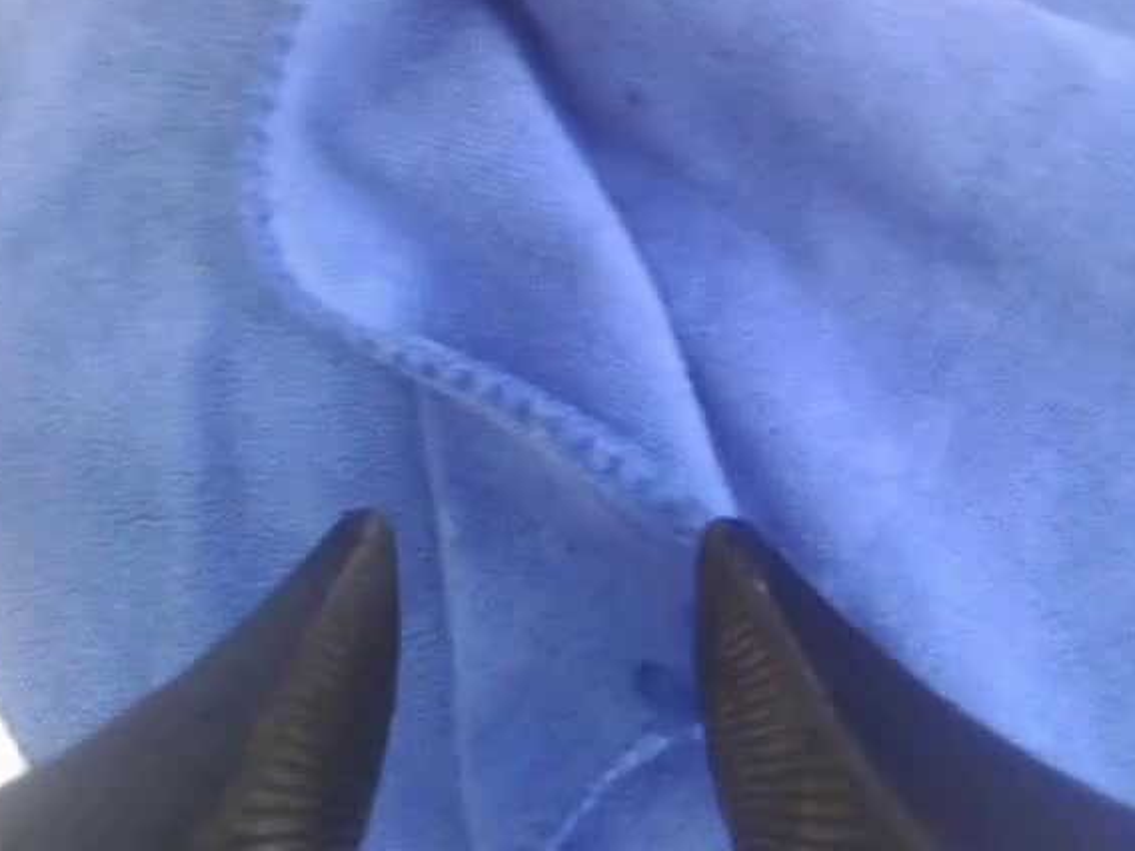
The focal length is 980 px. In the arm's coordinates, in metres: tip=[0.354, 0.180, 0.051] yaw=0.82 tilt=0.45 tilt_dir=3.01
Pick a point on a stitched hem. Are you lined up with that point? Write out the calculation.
Stitched hem: at (506, 400)
Where the gripper would land: (585, 546)
Gap right in the image ≈ -0.012 m
Gap up in the image ≈ 0.022 m
Image right, in the arm's axes = (cos(yaw), sin(yaw)) = (cos(0.82), sin(0.82)) = (0.682, 0.731)
Image up, in the arm's axes = (-sin(yaw), cos(yaw)) = (-0.731, 0.682)
Move = gap right * image right + gap up * image up = -0.012 * (0.682, 0.731) + 0.022 * (-0.731, 0.682) = (-0.024, 0.006) m
Target = tip + move = (0.354, 0.180) + (-0.024, 0.006) = (0.330, 0.186) m
Length of the move = sqrt((-0.024)^2 + 0.006^2) = 0.025 m
Lined up (within 0.02 m)? 0.025 >= 0.02, so no
